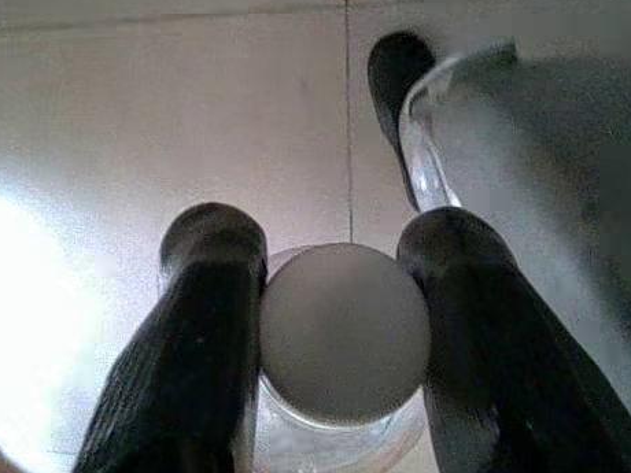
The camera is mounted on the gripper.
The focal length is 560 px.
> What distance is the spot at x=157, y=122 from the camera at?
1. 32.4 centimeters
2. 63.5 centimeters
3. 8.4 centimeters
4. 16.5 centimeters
2.
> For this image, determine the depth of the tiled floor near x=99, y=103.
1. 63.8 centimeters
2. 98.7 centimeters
1.
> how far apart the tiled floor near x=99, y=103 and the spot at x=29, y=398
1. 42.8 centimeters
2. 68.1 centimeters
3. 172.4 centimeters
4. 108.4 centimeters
1.
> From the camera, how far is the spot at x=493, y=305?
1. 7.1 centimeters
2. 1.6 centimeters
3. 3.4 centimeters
1.
